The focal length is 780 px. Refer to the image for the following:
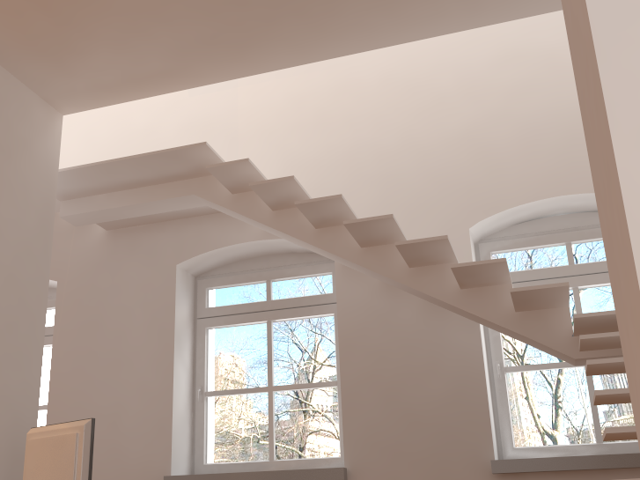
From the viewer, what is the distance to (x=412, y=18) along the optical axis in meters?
4.57

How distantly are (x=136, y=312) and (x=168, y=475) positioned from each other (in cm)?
130

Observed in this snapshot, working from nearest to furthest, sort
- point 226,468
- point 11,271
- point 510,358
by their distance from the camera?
point 11,271
point 226,468
point 510,358

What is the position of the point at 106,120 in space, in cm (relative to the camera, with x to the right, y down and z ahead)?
(-189, -106, 686)

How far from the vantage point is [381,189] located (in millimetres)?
5876

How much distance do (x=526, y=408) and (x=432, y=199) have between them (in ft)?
8.14

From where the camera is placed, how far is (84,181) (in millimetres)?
5566

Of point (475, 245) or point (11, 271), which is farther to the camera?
point (475, 245)

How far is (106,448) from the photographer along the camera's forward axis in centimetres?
583

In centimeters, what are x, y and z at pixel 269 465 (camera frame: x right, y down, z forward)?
(-37, 167, 577)

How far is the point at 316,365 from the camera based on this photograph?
25.5 ft

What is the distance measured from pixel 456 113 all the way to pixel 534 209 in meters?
0.93

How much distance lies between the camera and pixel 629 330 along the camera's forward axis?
5.09 feet

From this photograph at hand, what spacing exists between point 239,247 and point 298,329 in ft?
6.71

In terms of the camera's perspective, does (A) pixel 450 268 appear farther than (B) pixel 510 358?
No

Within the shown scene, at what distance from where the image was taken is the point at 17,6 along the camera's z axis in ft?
14.0

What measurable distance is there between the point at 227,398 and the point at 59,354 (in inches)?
85.8

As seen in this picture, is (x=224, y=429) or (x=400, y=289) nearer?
(x=400, y=289)

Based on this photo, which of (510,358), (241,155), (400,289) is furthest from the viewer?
(510,358)

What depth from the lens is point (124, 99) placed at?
5260 mm

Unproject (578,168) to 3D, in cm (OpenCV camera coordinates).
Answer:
(179, -49, 550)

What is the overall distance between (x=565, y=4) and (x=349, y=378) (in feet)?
12.6

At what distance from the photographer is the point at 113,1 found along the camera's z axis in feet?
14.0
